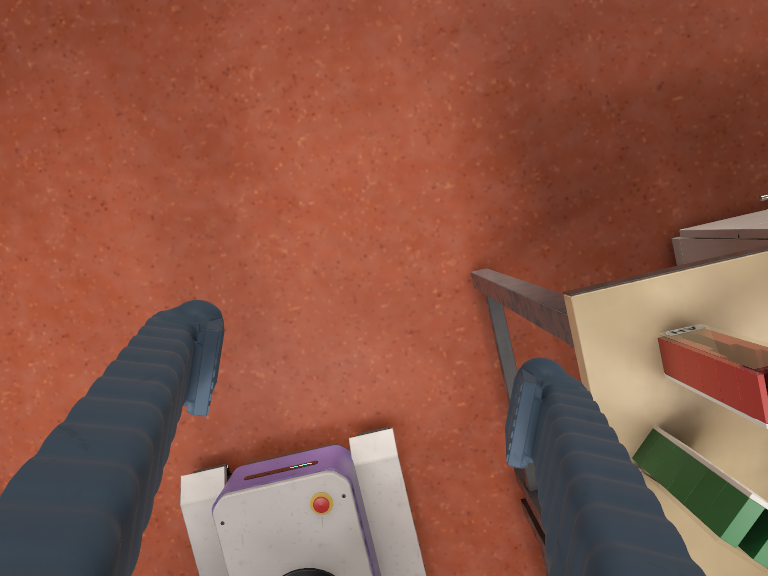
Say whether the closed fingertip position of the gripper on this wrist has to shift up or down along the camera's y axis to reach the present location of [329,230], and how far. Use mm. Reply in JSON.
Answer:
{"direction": "up", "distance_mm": 180}

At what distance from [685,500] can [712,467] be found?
3.7cm

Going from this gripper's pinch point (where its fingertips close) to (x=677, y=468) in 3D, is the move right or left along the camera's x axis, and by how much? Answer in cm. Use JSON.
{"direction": "right", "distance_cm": 27.6}

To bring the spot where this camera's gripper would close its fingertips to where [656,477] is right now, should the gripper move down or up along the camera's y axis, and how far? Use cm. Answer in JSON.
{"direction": "down", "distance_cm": 13.5}

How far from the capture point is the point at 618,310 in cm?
62.9

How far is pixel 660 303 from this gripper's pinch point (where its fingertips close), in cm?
43.8

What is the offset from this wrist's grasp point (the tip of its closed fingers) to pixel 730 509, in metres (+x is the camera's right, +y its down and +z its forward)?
(0.276, 0.127, 0.181)

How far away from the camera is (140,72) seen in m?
1.44

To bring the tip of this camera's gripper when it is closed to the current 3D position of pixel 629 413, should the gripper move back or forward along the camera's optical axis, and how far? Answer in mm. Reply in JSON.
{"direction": "forward", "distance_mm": 339}

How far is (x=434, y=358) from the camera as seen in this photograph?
4.906 ft

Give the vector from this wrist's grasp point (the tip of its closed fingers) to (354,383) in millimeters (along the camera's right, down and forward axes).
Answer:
(-63, 186, 1201)

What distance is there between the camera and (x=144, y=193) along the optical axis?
4.794ft

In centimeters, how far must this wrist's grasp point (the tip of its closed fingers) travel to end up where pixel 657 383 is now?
44.6

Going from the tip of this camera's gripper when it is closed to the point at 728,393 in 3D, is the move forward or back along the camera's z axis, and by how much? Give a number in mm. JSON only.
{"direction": "forward", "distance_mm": 212}

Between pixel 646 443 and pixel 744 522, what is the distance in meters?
0.16

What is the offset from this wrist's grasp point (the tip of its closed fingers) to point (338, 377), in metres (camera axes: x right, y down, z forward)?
(-0.101, 0.172, 1.200)

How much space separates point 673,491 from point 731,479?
65mm

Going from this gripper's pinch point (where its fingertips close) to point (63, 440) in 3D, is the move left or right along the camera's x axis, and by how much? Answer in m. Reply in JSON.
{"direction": "left", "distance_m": 0.058}

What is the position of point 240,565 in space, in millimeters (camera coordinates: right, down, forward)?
(-298, 576, 1291)

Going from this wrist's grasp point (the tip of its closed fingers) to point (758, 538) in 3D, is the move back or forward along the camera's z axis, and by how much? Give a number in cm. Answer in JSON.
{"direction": "forward", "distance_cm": 18.2}
